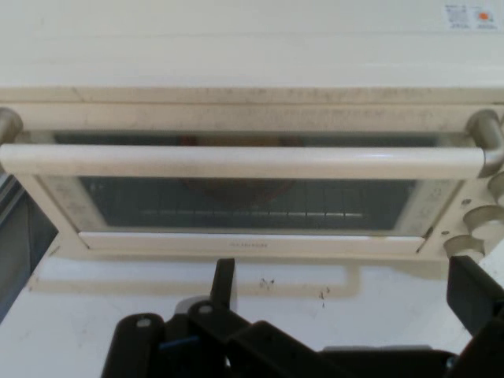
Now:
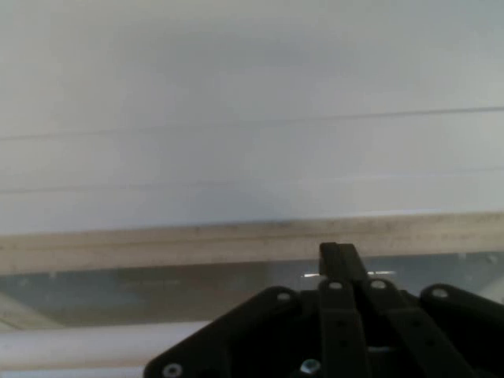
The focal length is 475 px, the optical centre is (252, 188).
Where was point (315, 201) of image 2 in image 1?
[278, 78]
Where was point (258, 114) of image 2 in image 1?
[248, 31]
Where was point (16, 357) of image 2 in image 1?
[87, 158]
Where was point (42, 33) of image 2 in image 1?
out of view
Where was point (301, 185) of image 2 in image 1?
[270, 69]
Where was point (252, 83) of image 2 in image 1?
[245, 14]
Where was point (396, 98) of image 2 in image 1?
[337, 25]
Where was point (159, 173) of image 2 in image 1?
[182, 60]
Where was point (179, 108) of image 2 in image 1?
[197, 25]
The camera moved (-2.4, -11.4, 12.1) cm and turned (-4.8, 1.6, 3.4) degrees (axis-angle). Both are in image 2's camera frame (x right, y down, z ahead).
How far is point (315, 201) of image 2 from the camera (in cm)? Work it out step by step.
Same point in image 1: (278, 78)
Lens distortion: small
With the camera's turn undone = (278, 78) rotated by (4.8, -1.6, -3.4) degrees = (257, 34)
Disparity in y = 34 - 201 = -167 px
Pixels from centre = 34 - 188 = -154 px
Depth = (focal length · move down - pixels from centre · move ahead) / disparity = (475 · (-11.4) - (-154) · 12.1) / (-167) = (-5415 - (-1863.4)) / (-167) = -3551.6 / (-167) = 21.3 cm
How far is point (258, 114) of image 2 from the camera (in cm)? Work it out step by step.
Same point in image 1: (248, 31)
Lens distortion: small
With the camera's turn undone = (248, 31) rotated by (4.8, -1.6, -3.4) degrees = (224, -14)
Disparity in y = -14 - 114 = -128 px
Pixels from centre = -14 - 188 = -202 px
Depth = (focal length · move down - pixels from centre · move ahead) / disparity = (475 · (-11.4) - (-202) · 12.1) / (-128) = (-5415 - (-2444.2)) / (-128) = -2970.8 / (-128) = 23.2 cm
